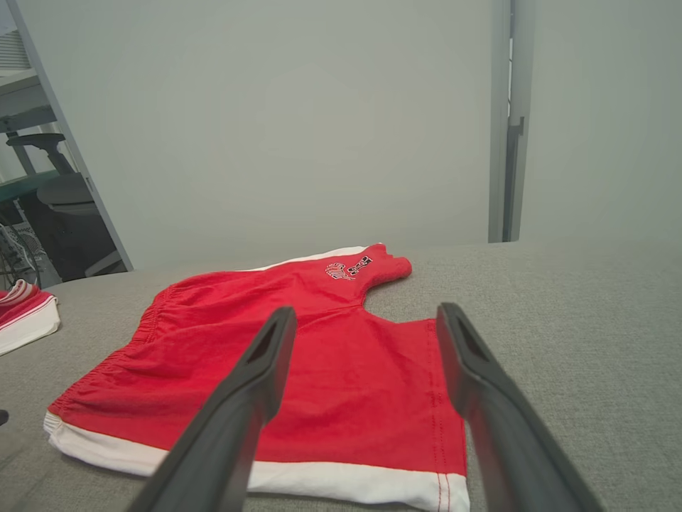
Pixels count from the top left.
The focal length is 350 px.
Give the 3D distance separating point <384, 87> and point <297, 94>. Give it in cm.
approximately 18 centimetres
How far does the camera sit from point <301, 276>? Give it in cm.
approximately 43 centimetres
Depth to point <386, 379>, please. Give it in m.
approximately 0.26 metres
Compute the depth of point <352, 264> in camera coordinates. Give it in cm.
approximately 45 centimetres
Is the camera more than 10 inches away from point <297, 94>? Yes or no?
yes
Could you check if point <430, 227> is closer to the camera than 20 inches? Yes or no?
no
